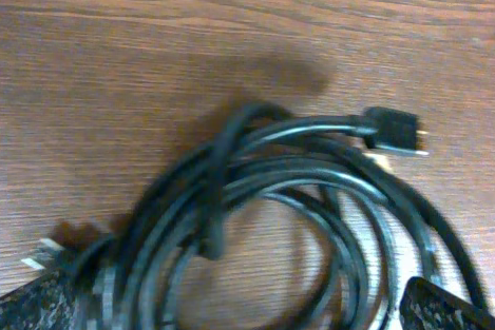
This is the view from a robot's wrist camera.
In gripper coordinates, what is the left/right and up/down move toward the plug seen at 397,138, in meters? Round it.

right 0.06 / up 0.03

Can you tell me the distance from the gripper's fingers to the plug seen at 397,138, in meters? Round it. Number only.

0.08

